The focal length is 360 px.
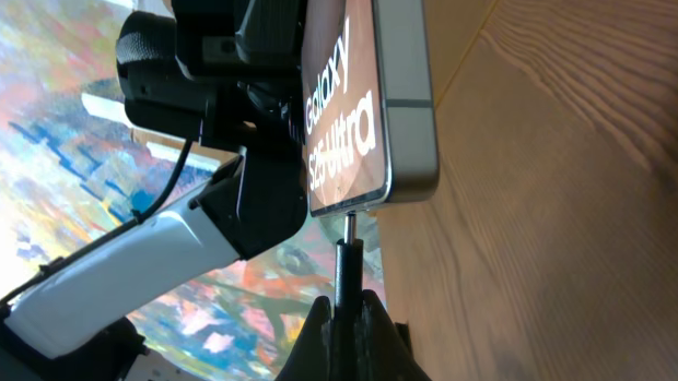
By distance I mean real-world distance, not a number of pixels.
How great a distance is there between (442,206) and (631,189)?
0.993ft

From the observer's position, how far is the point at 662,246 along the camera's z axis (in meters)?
0.25

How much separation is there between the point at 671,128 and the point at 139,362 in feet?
1.59

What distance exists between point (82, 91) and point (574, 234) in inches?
35.90

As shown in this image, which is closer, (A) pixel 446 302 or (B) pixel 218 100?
(B) pixel 218 100

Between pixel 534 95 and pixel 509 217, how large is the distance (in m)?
0.16

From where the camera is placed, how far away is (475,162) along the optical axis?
526 millimetres

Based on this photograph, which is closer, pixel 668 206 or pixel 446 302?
pixel 668 206

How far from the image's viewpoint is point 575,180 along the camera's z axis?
13.41 inches

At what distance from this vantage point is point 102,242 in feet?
0.85

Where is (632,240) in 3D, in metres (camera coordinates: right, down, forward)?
(0.225, 0.039, 0.273)

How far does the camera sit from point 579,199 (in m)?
0.33

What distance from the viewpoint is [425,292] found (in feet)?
1.78

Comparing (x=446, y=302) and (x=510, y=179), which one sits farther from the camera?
(x=446, y=302)

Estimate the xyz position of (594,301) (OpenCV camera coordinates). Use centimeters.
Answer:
(20.6, 9.0, 28.7)

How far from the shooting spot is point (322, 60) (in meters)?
0.09

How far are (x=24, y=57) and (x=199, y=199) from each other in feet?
2.58

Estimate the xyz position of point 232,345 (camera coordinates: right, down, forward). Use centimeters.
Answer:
(-39.7, 57.8, 131.3)

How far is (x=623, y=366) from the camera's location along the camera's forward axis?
25.3 centimetres

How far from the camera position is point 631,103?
1.014 feet

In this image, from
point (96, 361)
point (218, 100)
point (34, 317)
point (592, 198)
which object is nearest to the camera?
point (218, 100)

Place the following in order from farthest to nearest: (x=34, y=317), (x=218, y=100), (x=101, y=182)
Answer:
(x=101, y=182) → (x=34, y=317) → (x=218, y=100)
